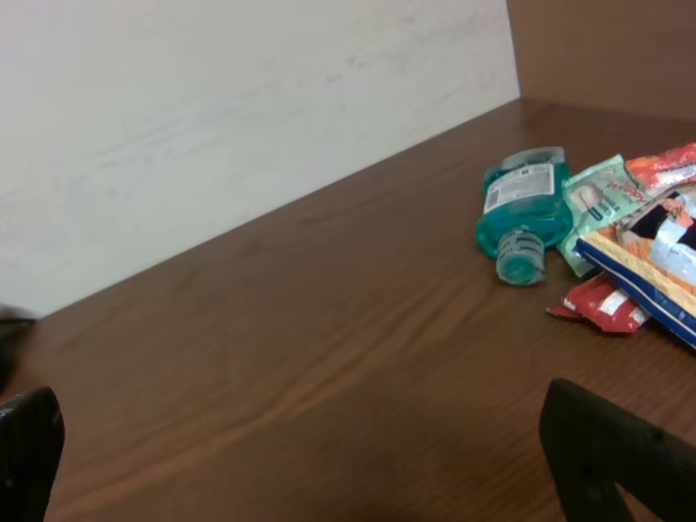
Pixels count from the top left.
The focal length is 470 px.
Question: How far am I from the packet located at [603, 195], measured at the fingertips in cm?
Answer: roughly 36.9 centimeters

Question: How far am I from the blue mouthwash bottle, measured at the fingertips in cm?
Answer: roughly 33.8 centimeters

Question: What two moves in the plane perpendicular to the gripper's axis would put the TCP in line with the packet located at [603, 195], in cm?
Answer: right 23.8 centimeters; down 3.4 centimeters

